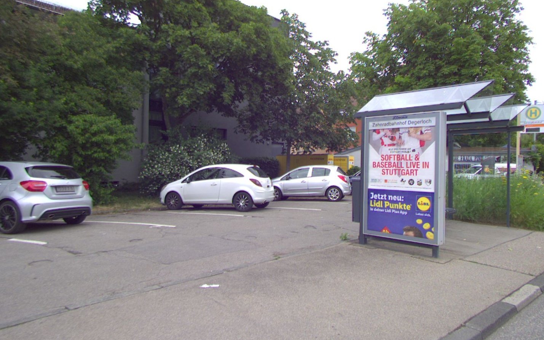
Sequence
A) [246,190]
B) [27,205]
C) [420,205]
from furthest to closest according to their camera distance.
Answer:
[246,190] > [27,205] > [420,205]

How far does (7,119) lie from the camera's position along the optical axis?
32.0 ft

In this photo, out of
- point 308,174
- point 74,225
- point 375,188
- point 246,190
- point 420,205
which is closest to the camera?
point 420,205

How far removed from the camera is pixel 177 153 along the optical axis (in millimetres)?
14421

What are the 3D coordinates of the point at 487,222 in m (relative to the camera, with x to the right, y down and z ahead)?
(5.43, 1.27, 9.66)

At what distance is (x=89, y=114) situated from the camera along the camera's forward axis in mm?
11938

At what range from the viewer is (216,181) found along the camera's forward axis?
11861mm

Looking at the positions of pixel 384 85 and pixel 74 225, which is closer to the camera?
pixel 74 225

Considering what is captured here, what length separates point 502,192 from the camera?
31.0ft

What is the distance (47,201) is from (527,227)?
10570 millimetres

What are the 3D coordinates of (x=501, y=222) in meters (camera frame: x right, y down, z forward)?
(5.77, 1.27, 9.64)

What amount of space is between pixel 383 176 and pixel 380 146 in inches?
20.2

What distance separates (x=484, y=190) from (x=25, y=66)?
43.9 feet

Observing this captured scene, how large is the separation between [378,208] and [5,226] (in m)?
7.11

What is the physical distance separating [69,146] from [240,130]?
35.6ft

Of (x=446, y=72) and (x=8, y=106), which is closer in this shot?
(x=8, y=106)

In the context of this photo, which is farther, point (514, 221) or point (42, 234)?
point (514, 221)

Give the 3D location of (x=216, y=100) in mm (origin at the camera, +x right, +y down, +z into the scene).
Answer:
(-2977, -3586, 20112)

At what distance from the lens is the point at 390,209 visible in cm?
647

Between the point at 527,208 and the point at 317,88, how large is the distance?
37.9ft

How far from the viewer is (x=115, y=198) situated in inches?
539

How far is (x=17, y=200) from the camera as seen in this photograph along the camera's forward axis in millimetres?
7189

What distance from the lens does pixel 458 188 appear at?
10216 millimetres
